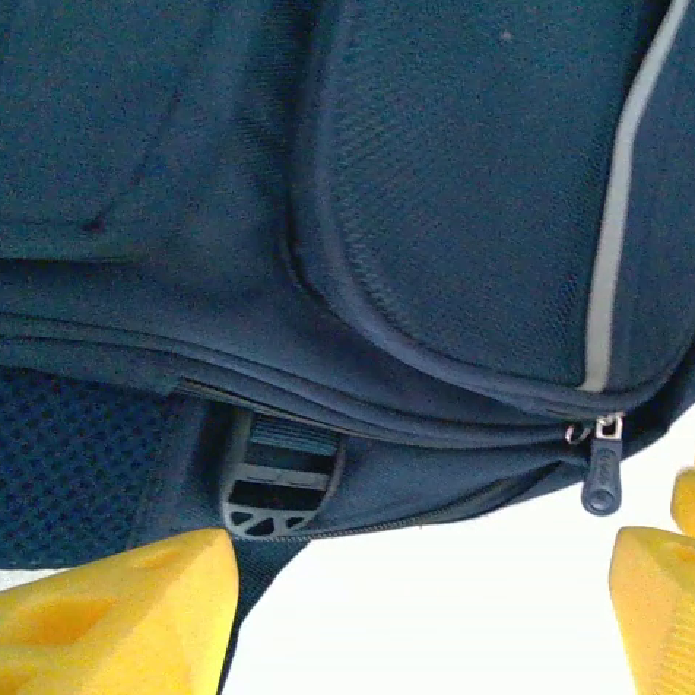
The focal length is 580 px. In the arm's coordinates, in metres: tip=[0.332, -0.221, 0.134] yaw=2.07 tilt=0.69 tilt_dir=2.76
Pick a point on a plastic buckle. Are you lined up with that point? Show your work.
Plastic buckle: at (279, 484)
Going straight down, the gripper lands at: (294, 477)
Gap right in the image ≈ -0.003 m
Gap up in the image ≈ -0.002 m
Image right, in the arm's axes = (cos(yaw), sin(yaw)) = (cos(2.07), sin(2.07)) = (-0.479, 0.878)
Image up, in the arm's axes = (-sin(yaw), cos(yaw)) = (-0.878, -0.479)
Move = gap right * image right + gap up * image up = -0.003 * (-0.479, 0.878) + (-0.002) * (-0.878, -0.479) = (0.003, -0.002) m
Goal = tip + move = (0.332, -0.221) + (0.003, -0.002) = (0.335, -0.223) m
Length of the move = sqrt(0.003^2 + (-0.002)^2) = 0.004 m
Lined up (within 0.02 m)? 0.004 < 0.02, so yes
